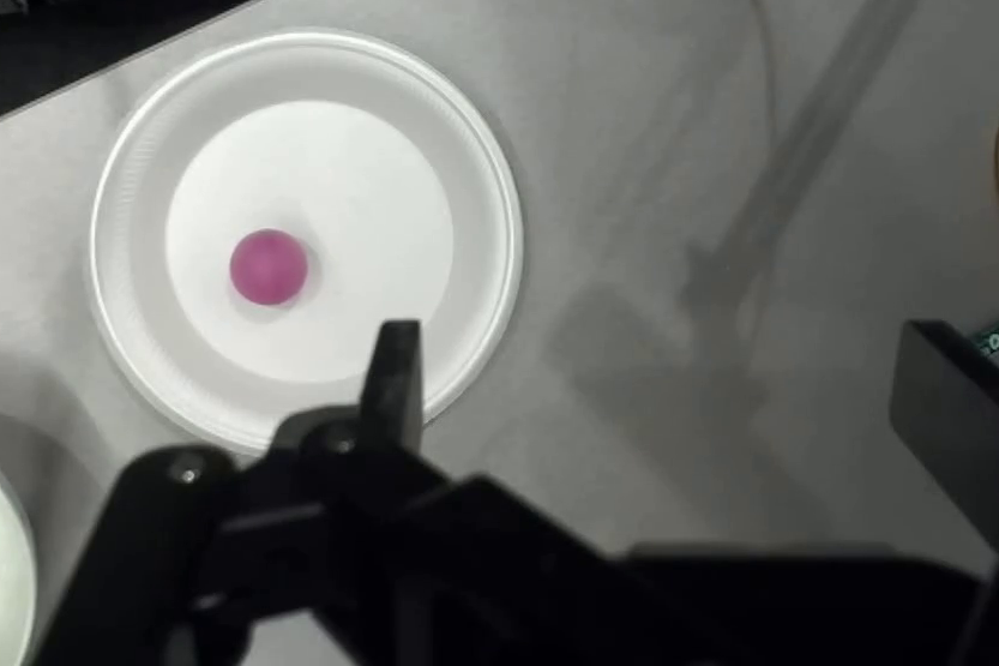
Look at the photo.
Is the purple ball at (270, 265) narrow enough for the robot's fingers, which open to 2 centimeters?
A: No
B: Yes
A: No
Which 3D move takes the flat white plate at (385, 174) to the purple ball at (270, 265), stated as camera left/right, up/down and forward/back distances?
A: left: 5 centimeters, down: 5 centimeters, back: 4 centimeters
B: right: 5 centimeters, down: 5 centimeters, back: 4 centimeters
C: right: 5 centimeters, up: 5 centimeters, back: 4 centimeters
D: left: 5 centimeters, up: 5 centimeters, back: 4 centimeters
A: left: 5 centimeters, down: 5 centimeters, back: 4 centimeters
